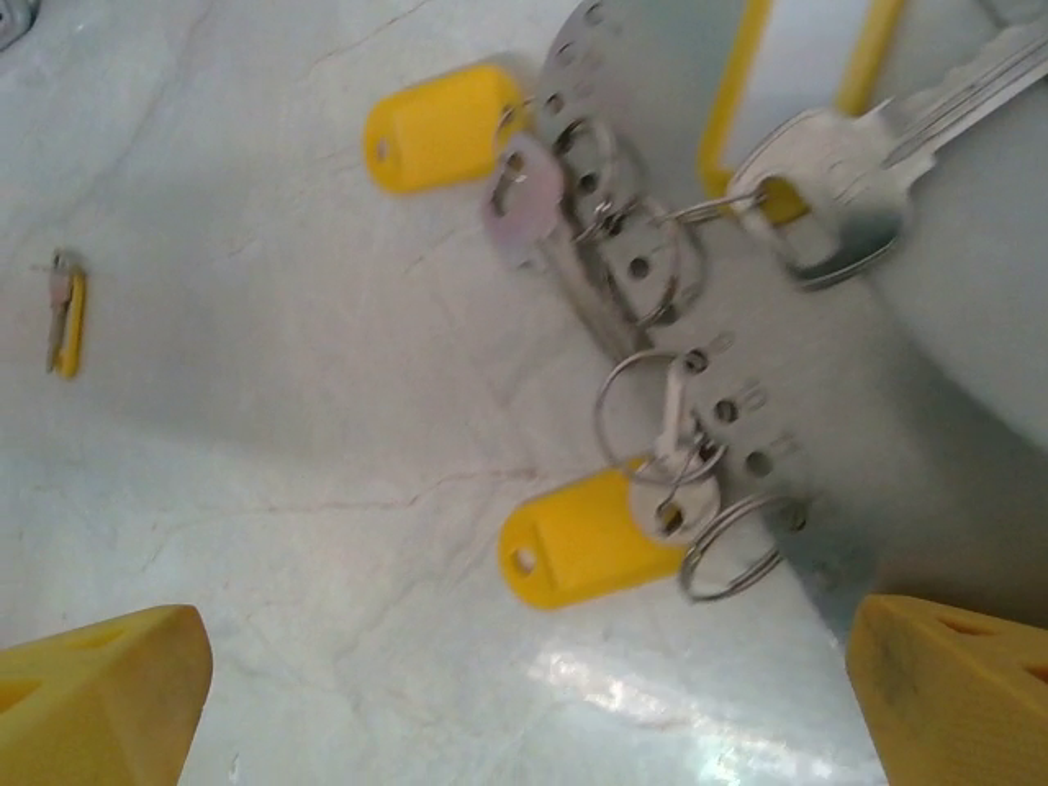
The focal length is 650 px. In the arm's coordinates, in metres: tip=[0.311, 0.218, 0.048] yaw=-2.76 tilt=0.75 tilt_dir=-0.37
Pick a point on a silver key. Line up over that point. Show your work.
Silver key: pixel (853, 167)
Where the gripper would land: (627, 584)
Error right in the image: about 0.040 m
Error up in the image: about 0.070 m
Image right, in the arm's axes = (cos(yaw), sin(yaw)) = (cos(-2.76), sin(-2.76)) = (-0.928, -0.372)
Image up, in the arm's axes = (-sin(yaw), cos(yaw)) = (0.372, -0.928)
Move = error right * image right + error up * image up = 0.040 * (-0.928, -0.372) + 0.070 * (0.372, -0.928) = (-0.011, -0.080) m
Target = tip + move = (0.311, 0.218) + (-0.011, -0.080) = (0.300, 0.138) m
Distance to move = sqrt((-0.011)^2 + (-0.080)^2) = 0.081 m
Lined up before moving (within 0.02 m)? 0.081 >= 0.02, so no
